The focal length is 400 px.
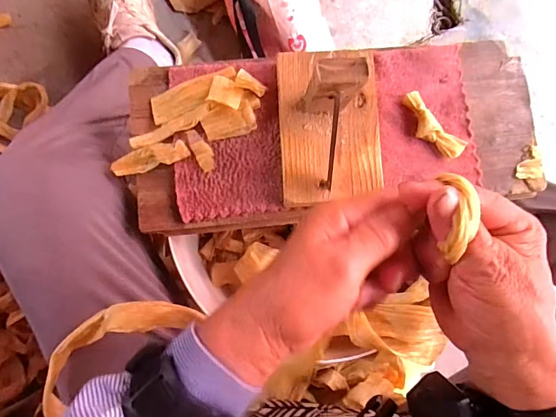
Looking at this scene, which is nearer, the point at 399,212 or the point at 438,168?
the point at 399,212

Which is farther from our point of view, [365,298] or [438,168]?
[438,168]

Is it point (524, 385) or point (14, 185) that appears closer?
point (524, 385)

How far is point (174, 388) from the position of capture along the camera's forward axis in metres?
0.212

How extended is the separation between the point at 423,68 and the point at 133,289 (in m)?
0.341

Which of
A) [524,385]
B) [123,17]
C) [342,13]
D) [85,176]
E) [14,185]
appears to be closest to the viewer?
[524,385]

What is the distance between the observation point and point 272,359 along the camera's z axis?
222mm

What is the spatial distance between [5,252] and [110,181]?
10.1 centimetres

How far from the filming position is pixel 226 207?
1.205ft

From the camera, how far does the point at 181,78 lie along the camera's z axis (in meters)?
0.379

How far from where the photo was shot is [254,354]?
0.700 ft

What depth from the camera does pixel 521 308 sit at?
0.654 feet

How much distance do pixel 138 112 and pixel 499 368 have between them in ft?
1.153

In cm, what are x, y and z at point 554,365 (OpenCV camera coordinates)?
(14.6, 8.3, 20.3)

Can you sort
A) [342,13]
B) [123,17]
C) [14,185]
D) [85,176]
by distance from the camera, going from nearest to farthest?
1. [14,185]
2. [85,176]
3. [123,17]
4. [342,13]

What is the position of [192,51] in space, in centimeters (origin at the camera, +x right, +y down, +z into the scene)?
(-15.1, -27.9, 70.9)

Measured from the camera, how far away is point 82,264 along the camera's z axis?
1.106 ft

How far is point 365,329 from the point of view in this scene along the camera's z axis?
36.2cm

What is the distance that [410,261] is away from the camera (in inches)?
9.24

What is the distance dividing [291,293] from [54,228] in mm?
226

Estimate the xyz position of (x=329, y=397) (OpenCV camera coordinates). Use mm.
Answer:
(60, 220, 456)

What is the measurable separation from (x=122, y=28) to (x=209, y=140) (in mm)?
342
